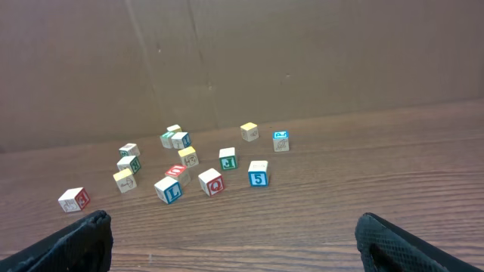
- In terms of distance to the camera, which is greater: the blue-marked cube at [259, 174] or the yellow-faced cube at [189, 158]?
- Farther: the yellow-faced cube
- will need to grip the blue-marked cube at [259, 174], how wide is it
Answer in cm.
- Something like 3.4 centimetres.
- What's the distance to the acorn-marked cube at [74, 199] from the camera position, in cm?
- The camera is 42.0 centimetres from the acorn-marked cube at [74, 199].
